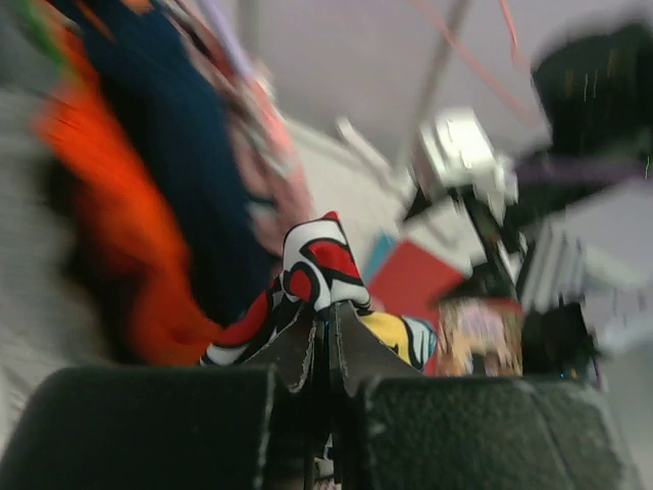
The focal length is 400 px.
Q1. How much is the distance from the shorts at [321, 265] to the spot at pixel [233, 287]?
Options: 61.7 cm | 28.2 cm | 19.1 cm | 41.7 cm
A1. 19.1 cm

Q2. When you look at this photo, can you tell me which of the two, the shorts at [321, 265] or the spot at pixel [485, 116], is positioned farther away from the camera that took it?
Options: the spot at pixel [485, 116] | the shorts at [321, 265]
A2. the spot at pixel [485, 116]

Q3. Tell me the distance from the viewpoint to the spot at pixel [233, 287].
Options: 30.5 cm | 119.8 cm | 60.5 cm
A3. 30.5 cm

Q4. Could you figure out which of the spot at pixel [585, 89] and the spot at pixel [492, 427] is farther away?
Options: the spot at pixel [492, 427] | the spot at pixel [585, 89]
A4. the spot at pixel [585, 89]

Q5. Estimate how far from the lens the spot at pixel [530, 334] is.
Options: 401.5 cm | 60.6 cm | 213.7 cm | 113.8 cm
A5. 60.6 cm

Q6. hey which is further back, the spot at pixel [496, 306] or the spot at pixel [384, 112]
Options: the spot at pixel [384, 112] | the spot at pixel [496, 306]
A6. the spot at pixel [384, 112]

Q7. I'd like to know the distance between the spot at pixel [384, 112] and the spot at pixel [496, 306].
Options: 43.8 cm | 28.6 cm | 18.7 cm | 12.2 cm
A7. 43.8 cm

